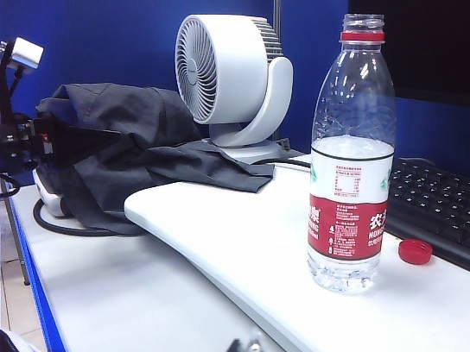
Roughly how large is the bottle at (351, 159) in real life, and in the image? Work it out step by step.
Real span ≈ 22.2 cm
Opposite edges: (342, 291), (362, 14)
Span in pixels = √((362 − 342)² + (291 − 14)²) = 278 px
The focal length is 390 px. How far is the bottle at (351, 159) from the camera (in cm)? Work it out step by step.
Depth = focal length × real span ÷ span in pixels = 390 × 22.2 ÷ 278 = 31.1 cm
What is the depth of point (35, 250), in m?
0.507
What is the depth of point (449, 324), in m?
0.312
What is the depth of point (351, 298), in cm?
34.1
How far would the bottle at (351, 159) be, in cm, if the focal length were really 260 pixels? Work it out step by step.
Depth = focal length × real span ÷ span in pixels = 260 × 22.2 ÷ 278 = 20.8 cm
